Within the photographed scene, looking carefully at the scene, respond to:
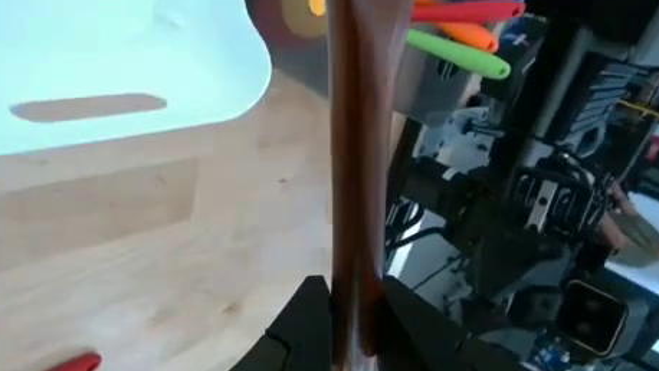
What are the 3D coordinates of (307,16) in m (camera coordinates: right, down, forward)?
(-0.012, -0.090, 0.254)

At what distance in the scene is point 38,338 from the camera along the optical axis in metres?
0.267

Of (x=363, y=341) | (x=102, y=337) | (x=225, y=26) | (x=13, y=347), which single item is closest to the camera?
(x=363, y=341)

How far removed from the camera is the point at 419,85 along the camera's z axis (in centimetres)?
38.9

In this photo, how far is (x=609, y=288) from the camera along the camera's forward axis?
1.150ft

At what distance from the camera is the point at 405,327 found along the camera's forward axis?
77mm

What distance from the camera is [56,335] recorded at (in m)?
0.278

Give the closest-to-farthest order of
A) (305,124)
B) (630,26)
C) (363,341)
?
(363,341) → (305,124) → (630,26)

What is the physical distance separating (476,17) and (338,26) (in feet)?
0.993

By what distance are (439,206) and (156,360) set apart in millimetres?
336

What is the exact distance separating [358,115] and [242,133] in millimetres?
262

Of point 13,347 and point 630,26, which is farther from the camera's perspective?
point 630,26

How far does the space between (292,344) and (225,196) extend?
0.937ft

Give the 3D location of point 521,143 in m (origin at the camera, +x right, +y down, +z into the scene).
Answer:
(0.271, -0.059, 0.675)

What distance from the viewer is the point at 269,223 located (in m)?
0.407

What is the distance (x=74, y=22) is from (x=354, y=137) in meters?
0.187

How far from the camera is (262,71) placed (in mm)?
201

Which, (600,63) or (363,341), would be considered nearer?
(363,341)

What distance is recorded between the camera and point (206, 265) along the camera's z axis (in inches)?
14.32

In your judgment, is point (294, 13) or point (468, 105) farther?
point (468, 105)

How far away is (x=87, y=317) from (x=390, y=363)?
27.5cm

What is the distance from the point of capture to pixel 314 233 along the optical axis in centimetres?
47.9

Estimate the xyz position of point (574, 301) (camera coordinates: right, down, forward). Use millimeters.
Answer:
(184, 87, 351)
